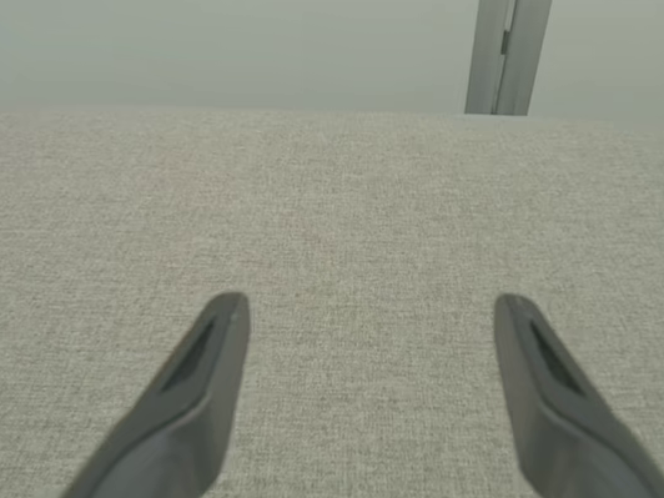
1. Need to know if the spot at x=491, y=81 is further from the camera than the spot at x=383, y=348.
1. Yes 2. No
1. Yes
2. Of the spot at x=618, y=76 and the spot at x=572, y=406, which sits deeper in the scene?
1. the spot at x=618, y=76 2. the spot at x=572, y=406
1. the spot at x=618, y=76
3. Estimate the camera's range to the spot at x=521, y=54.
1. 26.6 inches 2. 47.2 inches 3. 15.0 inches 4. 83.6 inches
1. 26.6 inches
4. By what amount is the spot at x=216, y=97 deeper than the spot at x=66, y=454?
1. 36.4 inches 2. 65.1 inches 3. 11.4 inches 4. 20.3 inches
4. 20.3 inches
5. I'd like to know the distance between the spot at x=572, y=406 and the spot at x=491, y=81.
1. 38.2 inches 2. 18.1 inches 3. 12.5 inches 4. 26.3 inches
4. 26.3 inches
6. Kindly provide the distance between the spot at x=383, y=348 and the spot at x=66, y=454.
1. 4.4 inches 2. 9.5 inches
1. 4.4 inches
